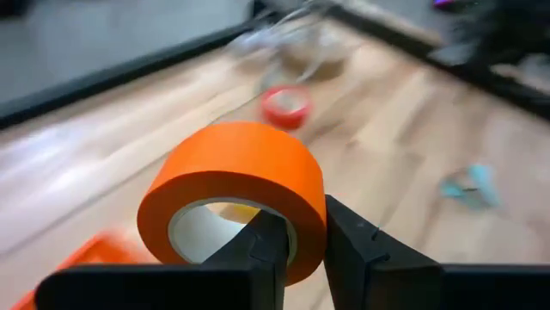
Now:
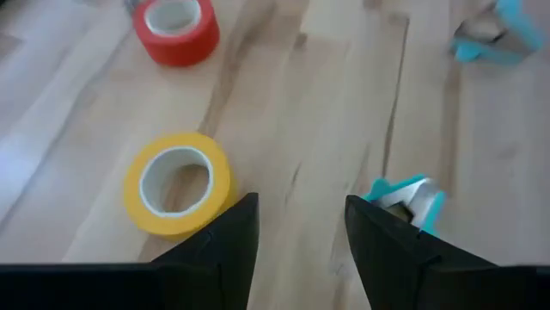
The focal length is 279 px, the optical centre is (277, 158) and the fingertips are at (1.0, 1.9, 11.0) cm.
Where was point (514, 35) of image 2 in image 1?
[481, 192]
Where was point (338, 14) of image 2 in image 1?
[379, 140]
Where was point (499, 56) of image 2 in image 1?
[469, 201]
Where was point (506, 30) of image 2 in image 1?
[478, 188]
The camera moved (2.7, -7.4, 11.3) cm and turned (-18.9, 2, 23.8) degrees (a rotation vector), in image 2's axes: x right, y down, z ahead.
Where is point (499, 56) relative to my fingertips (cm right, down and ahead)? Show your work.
Match in image 1: (469, 201)
Lens distortion: small
With the camera's turn undone = (469, 201) rotated by (18.9, -2, -23.8) degrees = (446, 29)
Disparity in x = 446 - 499 = -53 px
Pixels from centre = 446 - 277 = 169 px
Depth = (focal length × move right - pixels from centre × move ahead) / disparity = (279 × 2.7 - 169 × 11.3) / (-53) = (753.3 - 1909.7) / (-53) = -1156.4 / (-53) = 21.8 cm
Right of the camera ≈ 17.6 cm
Down from the camera ≈ -8.1 cm
From the fingertips = (right, down, depth) - fingertips = (17.6, -8.1, 21.8) - (1.0, 1.9, 11.0) = (16.6, -10.0, 10.8) cm
Between the fingers? no
